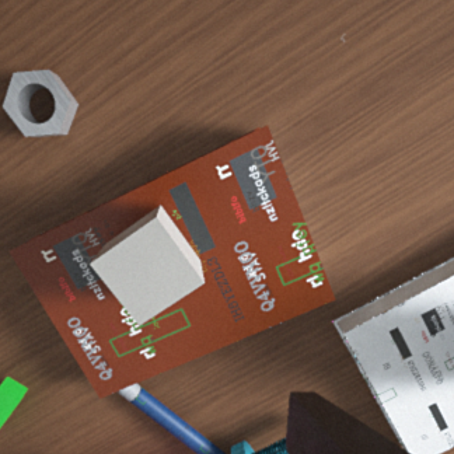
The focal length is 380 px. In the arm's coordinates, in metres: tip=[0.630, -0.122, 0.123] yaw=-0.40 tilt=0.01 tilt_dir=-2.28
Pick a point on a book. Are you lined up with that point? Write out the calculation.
Book: at (230, 243)
Where the gripper would land: (162, 268)
Offset right in the image ≈ 0.045 m
Offset up in the image ≈ 0.003 m
Image right, in the arm's axes = (cos(yaw), sin(yaw)) = (cos(-0.40), sin(-0.40)) = (0.921, -0.389)
Image up, in the arm's axes = (-sin(yaw), cos(yaw)) = (0.389, 0.921)
Move = offset right * image right + offset up * image up = 0.045 * (0.921, -0.389) + 0.003 * (0.389, 0.921) = (0.043, -0.015) m
Goal = tip + move = (0.630, -0.122) + (0.043, -0.015) = (0.673, -0.137) m
Distance to move = sqrt(0.043^2 + (-0.015)^2) = 0.046 m
Lined up (within 0.02 m)? 0.046 >= 0.02, so no
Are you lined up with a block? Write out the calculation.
Block: at (149, 266)
Where the gripper would land: (162, 268)
Offset right in the image ≈ -0.008 m
Offset up in the image ≈ 0.001 m
Image right, in the arm's axes = (cos(yaw), sin(yaw)) = (cos(-0.40), sin(-0.40)) = (0.921, -0.389)
Image up, in the arm's axes = (-sin(yaw), cos(yaw)) = (0.389, 0.921)
Move = offset right * image right + offset up * image up = -0.008 * (0.921, -0.389) + 0.001 * (0.389, 0.921) = (-0.007, 0.004) m
Goal = tip + move = (0.630, -0.122) + (-0.007, 0.004) = (0.623, -0.118) m
Distance to move = sqrt((-0.007)^2 + 0.004^2) = 0.008 m
Lined up (within 0.02 m)? 0.008 < 0.02, so yes
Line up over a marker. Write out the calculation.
Marker: at (178, 428)
Where the gripper would land: (162, 268)
Offset right in the image ≈ 0.008 m
Offset up in the image ≈ -0.160 m
Image right, in the arm's axes = (cos(yaw), sin(yaw)) = (cos(-0.40), sin(-0.40)) = (0.921, -0.389)
Image up, in the arm's axes = (-sin(yaw), cos(yaw)) = (0.389, 0.921)
Move = offset right * image right + offset up * image up = 0.008 * (0.921, -0.389) + (-0.160) * (0.389, 0.921) = (-0.055, -0.150) m
Goal = tip + move = (0.630, -0.122) + (-0.055, -0.150) = (0.575, -0.272) m
Distance to move = sqrt((-0.055)^2 + (-0.150)^2) = 0.160 m
Lined up before moving (within 0.02 m)? 0.160 >= 0.02, so no
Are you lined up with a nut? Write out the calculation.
Nut: at (23, 98)
Where the gripper would land: (162, 268)
Offset right in the image ≈ -0.094 m
Offset up in the image ≈ 0.098 m
Image right, in the arm's axes = (cos(yaw), sin(yaw)) = (cos(-0.40), sin(-0.40)) = (0.921, -0.389)
Image up, in the arm's axes = (-sin(yaw), cos(yaw)) = (0.389, 0.921)
Move = offset right * image right + offset up * image up = -0.094 * (0.921, -0.389) + 0.098 * (0.389, 0.921) = (-0.048, 0.127) m
Goal = tip + move = (0.630, -0.122) + (-0.048, 0.127) = (0.582, 0.005) m
Distance to move = sqrt((-0.048)^2 + 0.127^2) = 0.136 m
Lined up (within 0.02 m)? 0.136 >= 0.02, so no
